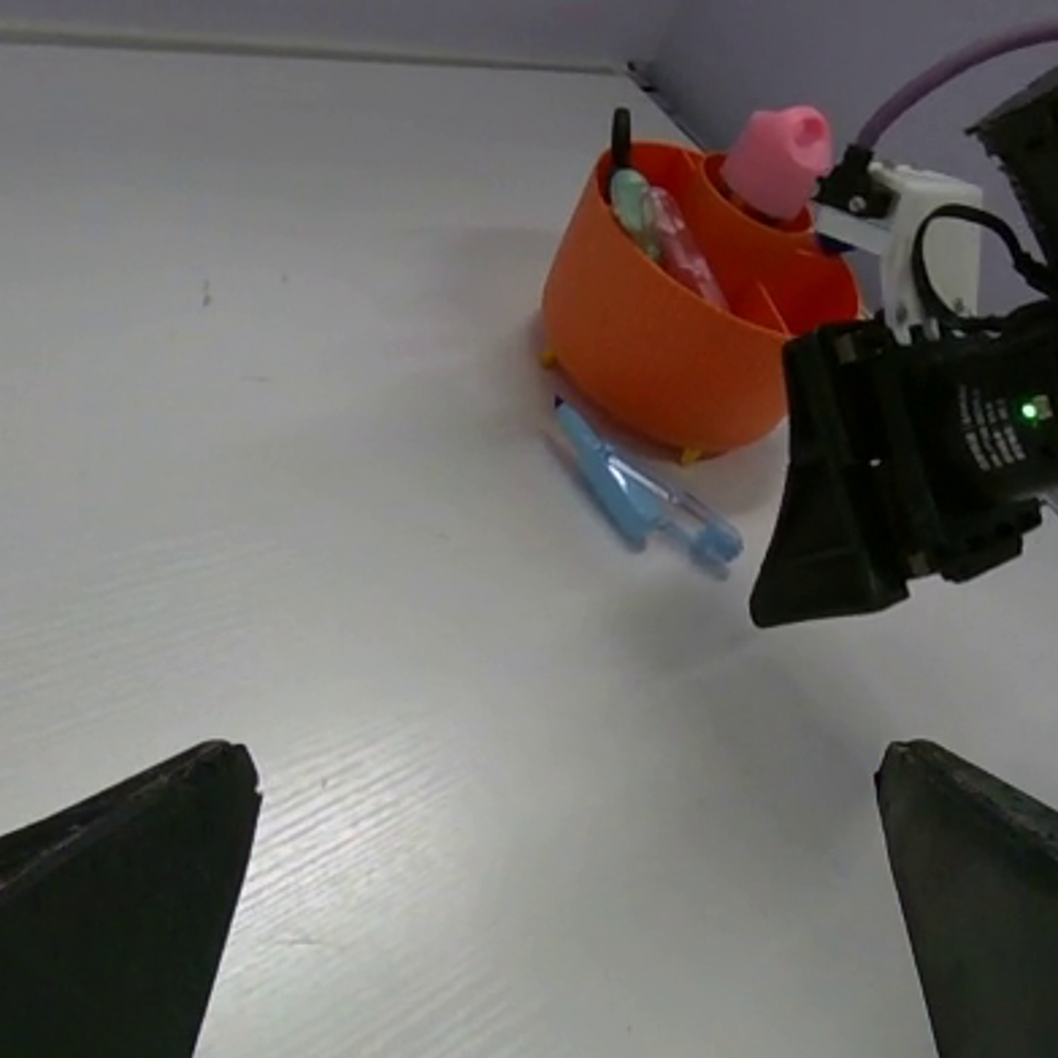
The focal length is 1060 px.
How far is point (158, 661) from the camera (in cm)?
35.3
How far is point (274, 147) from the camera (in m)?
0.56
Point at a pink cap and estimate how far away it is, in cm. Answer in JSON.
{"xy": [775, 166], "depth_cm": 46.7}
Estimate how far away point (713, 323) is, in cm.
46.7
